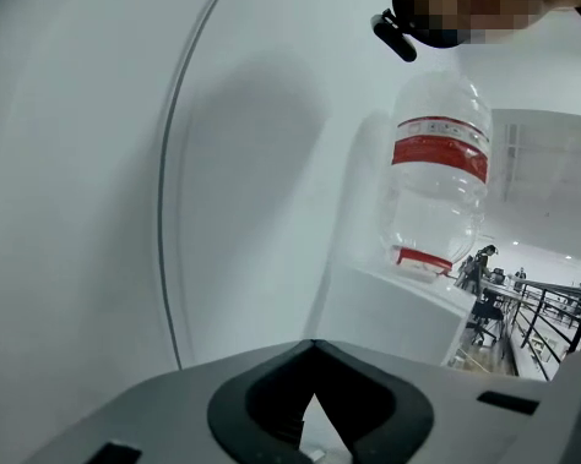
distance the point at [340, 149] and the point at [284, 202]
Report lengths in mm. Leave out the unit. 164
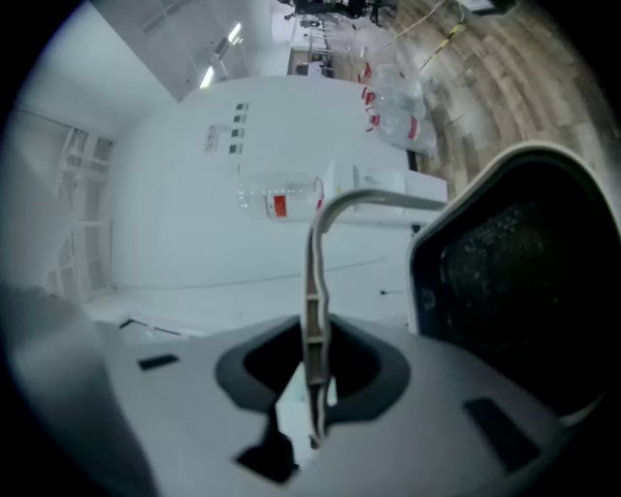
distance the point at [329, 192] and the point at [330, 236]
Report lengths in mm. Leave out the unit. 325
